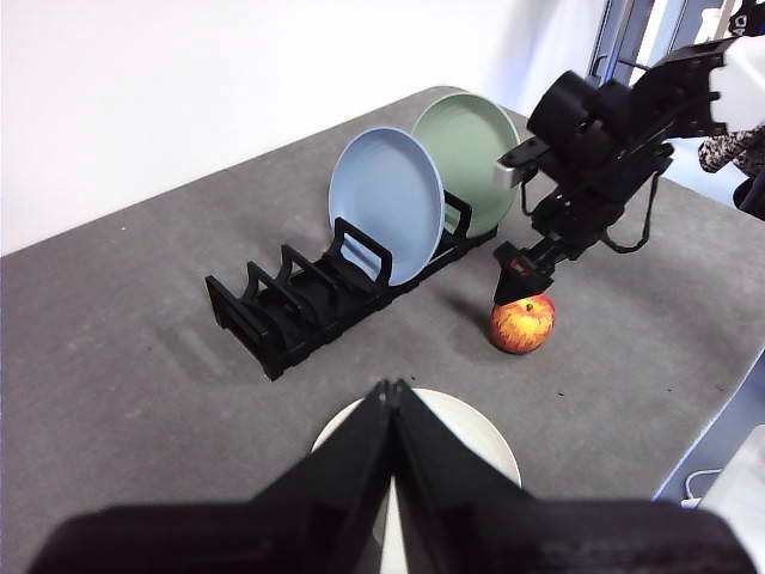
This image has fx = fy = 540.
Question: Distance, the green plate at (466, 132) to the apple at (521, 323), in m? Tell me briefly.
Answer: Close to 0.300 m.

Question: check: width of the apple at (521, 323) < 0.14 m? Write 1 for yes and 0 for no.
Answer: 1

Question: Depth reading at the apple at (521, 323), in m? Tell me briefly.
Answer: About 0.610 m.

